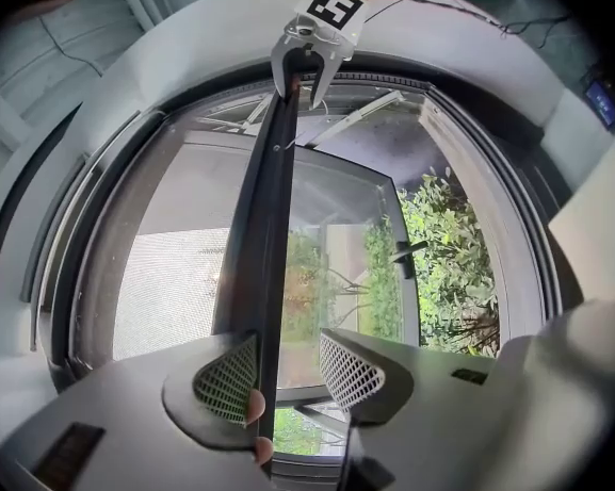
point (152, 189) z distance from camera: 30.5cm.
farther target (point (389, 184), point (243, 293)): Point (389, 184).
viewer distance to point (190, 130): 36.8cm.
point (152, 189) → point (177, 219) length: 12.6cm.
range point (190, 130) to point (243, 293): 56.8cm.
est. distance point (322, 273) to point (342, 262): 7.2cm.
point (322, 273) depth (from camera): 40.1cm.
